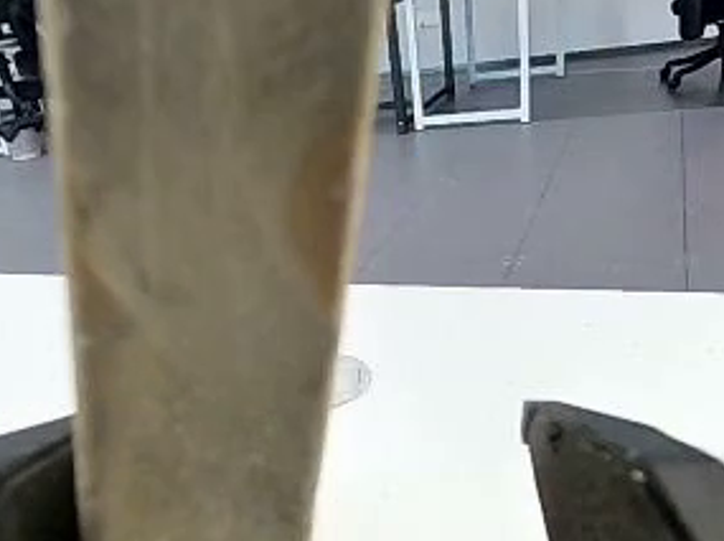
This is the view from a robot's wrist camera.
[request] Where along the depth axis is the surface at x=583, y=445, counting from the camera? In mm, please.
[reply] roughly 81 mm
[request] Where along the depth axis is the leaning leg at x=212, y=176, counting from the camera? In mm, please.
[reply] roughly 58 mm
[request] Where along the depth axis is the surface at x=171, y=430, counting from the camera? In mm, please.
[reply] roughly 66 mm
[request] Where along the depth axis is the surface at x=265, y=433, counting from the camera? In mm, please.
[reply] roughly 66 mm
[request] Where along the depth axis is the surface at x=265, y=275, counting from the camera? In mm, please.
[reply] roughly 62 mm
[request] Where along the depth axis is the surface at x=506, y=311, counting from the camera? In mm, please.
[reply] roughly 389 mm
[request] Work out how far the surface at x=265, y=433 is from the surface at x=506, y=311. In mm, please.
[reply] roughly 333 mm
